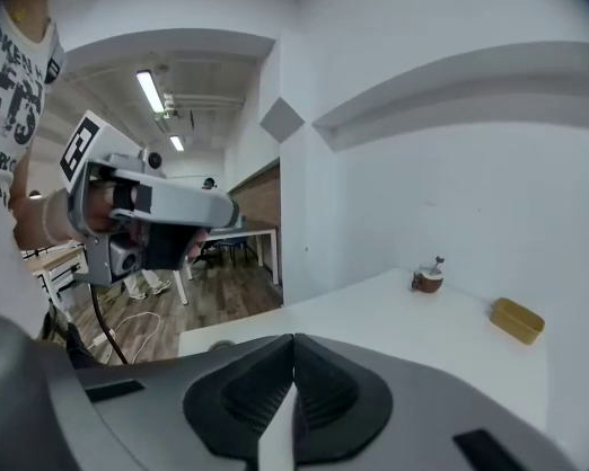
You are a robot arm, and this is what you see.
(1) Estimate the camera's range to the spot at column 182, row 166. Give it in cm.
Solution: 506.9 centimetres.
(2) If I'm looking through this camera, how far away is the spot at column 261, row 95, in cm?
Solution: 110.2 centimetres.
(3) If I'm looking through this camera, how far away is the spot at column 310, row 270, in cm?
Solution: 111.3 centimetres.
